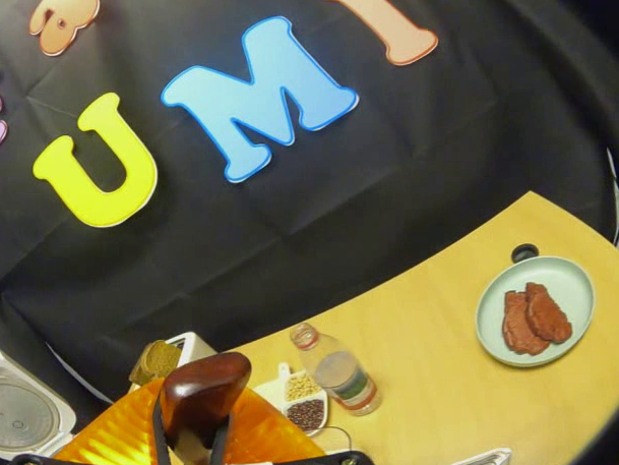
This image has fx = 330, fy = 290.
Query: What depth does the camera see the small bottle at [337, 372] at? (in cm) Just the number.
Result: 35.8
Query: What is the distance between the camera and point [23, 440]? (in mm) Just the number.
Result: 310
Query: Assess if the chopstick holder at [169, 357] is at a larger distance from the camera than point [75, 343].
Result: no
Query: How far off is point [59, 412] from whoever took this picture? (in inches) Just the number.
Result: 14.7
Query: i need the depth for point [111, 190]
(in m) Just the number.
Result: 0.684
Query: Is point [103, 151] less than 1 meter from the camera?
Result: yes
